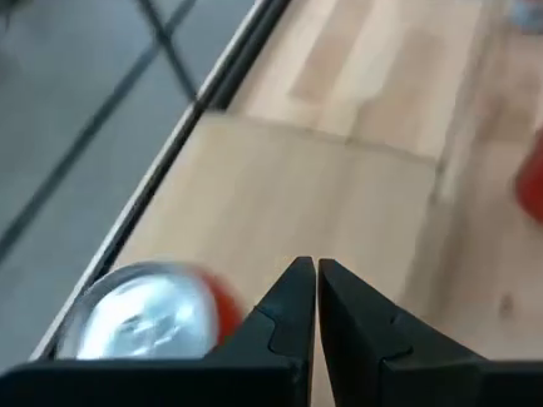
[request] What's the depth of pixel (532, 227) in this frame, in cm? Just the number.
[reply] 29.2
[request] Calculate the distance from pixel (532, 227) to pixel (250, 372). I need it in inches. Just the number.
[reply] 12.7
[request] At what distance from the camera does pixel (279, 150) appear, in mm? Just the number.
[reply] 313
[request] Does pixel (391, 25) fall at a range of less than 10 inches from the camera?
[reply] No
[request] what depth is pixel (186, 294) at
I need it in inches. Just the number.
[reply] 5.3
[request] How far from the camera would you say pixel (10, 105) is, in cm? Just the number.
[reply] 184.5
